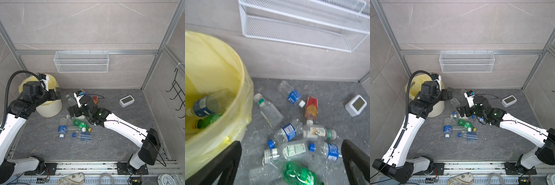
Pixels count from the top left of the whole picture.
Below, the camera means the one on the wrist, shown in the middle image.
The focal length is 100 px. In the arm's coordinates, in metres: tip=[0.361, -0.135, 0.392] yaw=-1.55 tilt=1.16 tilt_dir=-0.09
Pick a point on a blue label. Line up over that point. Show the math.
Blue label: pixel (200, 108)
Where the gripper would land: (265, 169)
Offset right in the picture ≈ -0.244 m
Offset up in the picture ≈ 0.151 m
Picture right, in the arm's axes = (cos(yaw), sin(yaw)) = (cos(-1.55), sin(-1.55)) = (0.021, -1.000)
Picture up, in the arm's axes = (-sin(yaw), cos(yaw)) = (1.000, 0.021)
Move = offset right × picture right + offset up × picture up = -0.244 × (0.021, -1.000) + 0.151 × (1.000, 0.021) = (0.146, 0.247) m
Target = tip + move = (0.361, -0.135) + (0.146, 0.247) = (0.507, 0.112) m
Distance to move = √(0.146² + 0.247²) = 0.287 m
Lined up to begin with (within 0.02 m)? 0.287 ≥ 0.02, so no
